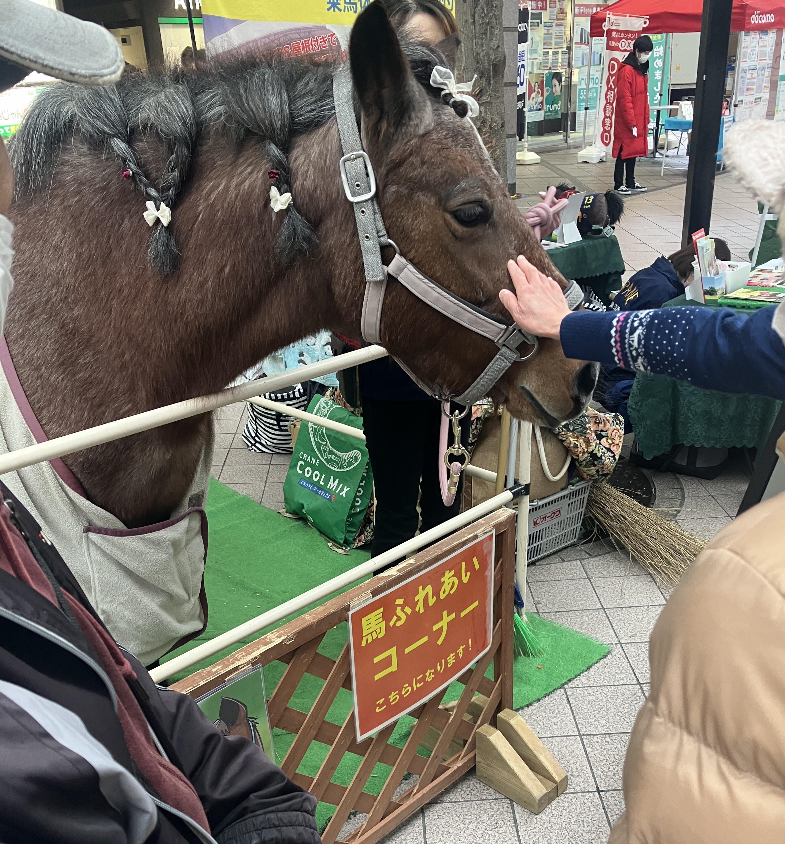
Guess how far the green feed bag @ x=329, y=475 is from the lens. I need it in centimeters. About 427 centimeters.
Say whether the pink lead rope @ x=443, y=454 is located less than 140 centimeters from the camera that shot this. no
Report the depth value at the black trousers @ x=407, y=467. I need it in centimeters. Depth: 323 centimeters.
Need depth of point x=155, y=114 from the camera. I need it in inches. It's 94 inches away.
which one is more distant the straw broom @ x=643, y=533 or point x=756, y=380 It's the straw broom @ x=643, y=533.
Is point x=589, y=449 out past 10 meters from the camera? no
